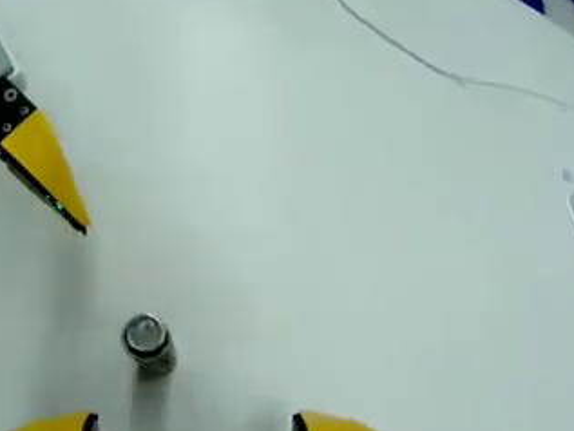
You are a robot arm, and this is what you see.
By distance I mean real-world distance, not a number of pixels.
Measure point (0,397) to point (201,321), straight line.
roughly 10.2 cm
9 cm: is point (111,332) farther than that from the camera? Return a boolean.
true
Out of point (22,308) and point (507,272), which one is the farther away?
point (507,272)
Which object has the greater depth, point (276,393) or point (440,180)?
point (440,180)
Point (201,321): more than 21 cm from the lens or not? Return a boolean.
false
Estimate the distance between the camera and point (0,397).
roughly 12.0 cm
